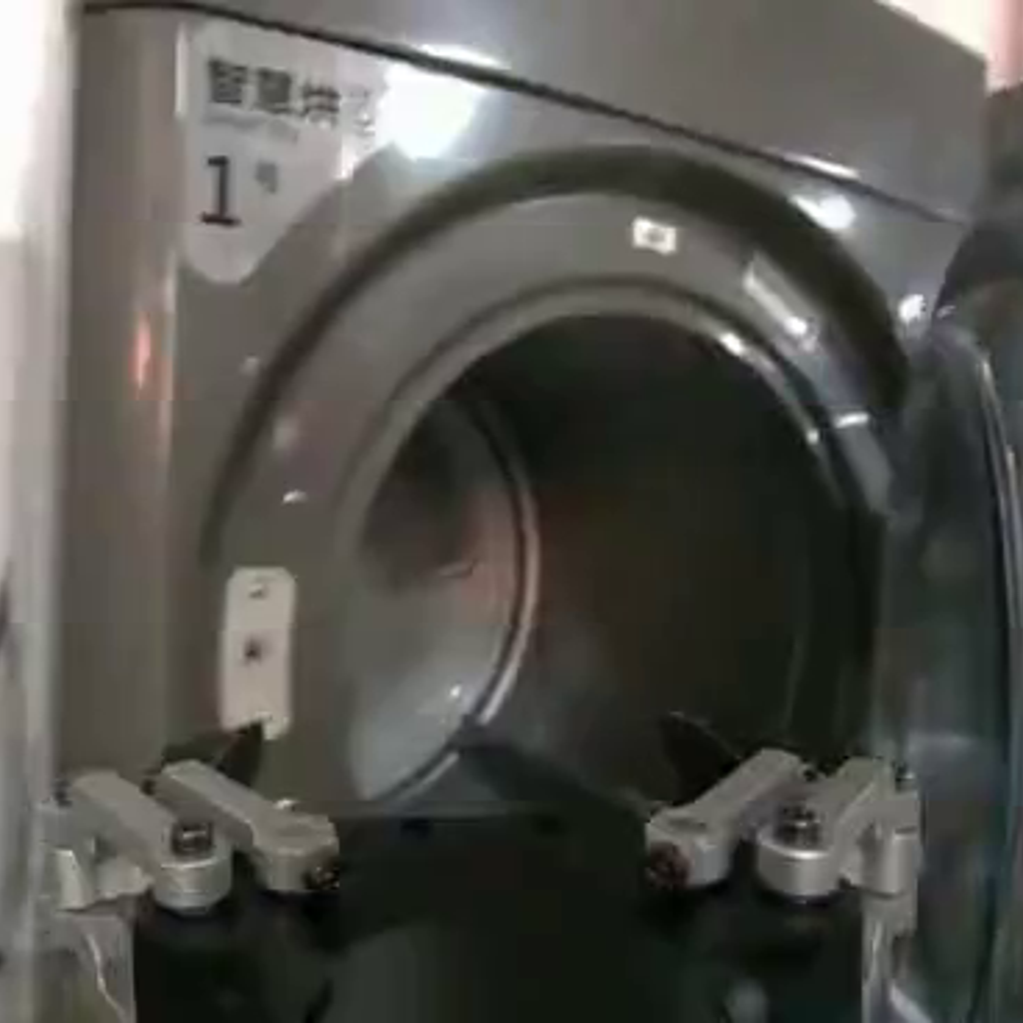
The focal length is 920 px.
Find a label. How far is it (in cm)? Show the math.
Location: (282, 93)
Edge pixels: (187, 147), (352, 172)
Size in the image = √((352 - 187)² + (172 - 147)²) = 167 px
True size ≈ 8.0 cm
Depth = focal length × true size / size in the image = 920 × 8.0 / 167 = 44.1 cm
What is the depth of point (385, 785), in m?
1.277
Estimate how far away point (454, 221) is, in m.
0.490
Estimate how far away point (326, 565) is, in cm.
48.1
